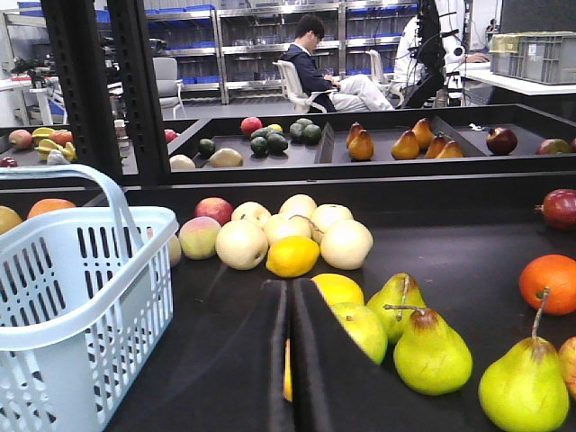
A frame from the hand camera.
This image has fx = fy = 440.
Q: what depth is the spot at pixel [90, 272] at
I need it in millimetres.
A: 625 millimetres
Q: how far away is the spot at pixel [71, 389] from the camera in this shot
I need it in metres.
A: 0.391 metres
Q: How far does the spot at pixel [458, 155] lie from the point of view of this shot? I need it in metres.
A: 1.083 metres
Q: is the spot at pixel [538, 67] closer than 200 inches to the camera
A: Yes
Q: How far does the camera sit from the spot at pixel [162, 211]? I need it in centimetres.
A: 58.2 centimetres
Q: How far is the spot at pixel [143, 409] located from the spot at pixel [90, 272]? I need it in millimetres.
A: 233 millimetres
